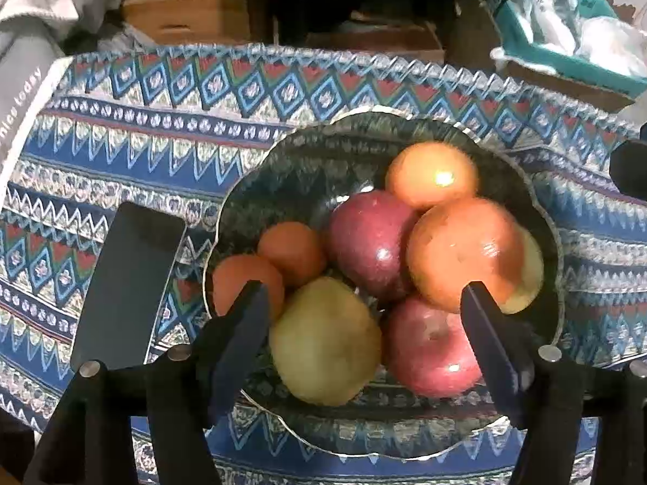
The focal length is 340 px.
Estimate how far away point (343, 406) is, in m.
0.203
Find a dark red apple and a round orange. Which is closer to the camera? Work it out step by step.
Dark red apple: pixel (427, 350), depth ≈ 17.8 cm
Round orange: pixel (427, 175), depth ≈ 22.0 cm
Comparison: 17.8 < 22.0
Closer to the camera: dark red apple
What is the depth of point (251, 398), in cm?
16.2
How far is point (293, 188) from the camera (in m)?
0.257
